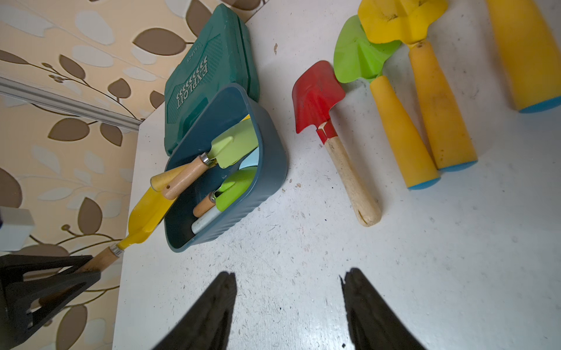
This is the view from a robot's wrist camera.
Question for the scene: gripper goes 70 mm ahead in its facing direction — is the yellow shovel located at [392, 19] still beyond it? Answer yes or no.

yes

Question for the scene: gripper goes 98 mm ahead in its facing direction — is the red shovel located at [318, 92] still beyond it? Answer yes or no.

yes

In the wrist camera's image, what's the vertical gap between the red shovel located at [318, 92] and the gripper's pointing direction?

62 mm up

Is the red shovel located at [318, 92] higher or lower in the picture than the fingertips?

higher

